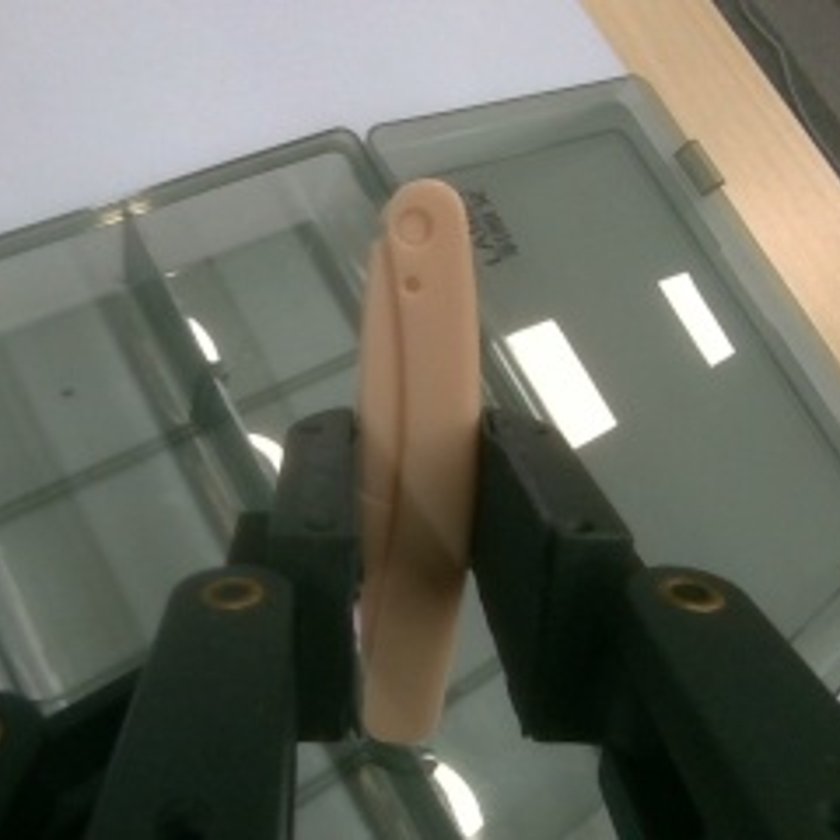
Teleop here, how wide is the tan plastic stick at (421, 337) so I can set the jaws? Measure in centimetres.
Something like 1.3 centimetres.

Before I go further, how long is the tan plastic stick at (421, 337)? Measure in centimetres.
My estimate is 6.8 centimetres.

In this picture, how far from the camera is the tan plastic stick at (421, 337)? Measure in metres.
I'd estimate 0.081 metres.

